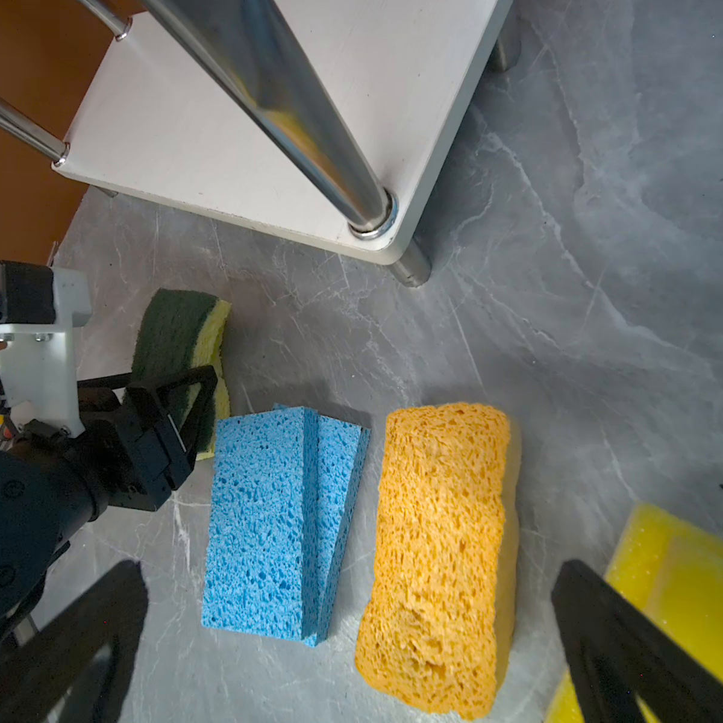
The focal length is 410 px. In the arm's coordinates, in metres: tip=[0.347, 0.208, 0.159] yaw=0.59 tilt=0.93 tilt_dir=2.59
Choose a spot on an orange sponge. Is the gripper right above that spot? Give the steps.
Orange sponge: pixel (441, 550)
Spot straight below the gripper: (449, 550)
Gap right in the picture: about -0.002 m
Gap up in the picture: about 0.000 m
Picture right, in the arm's axes = (cos(yaw), sin(yaw)) = (cos(0.59), sin(0.59)) = (0.831, 0.556)
Picture up, in the arm's axes = (-sin(yaw), cos(yaw)) = (-0.556, 0.831)
Move = gap right * picture right + gap up * picture up = -0.002 * (0.831, 0.556) + 0.000 * (-0.556, 0.831) = (-0.002, -0.001) m
Target = tip + move = (0.347, 0.208) + (-0.002, -0.001) = (0.345, 0.207) m
Distance to move = sqrt((-0.002)^2 + (-0.001)^2) = 0.002 m
Lined up (within 0.02 m)? 0.002 < 0.02, so yes
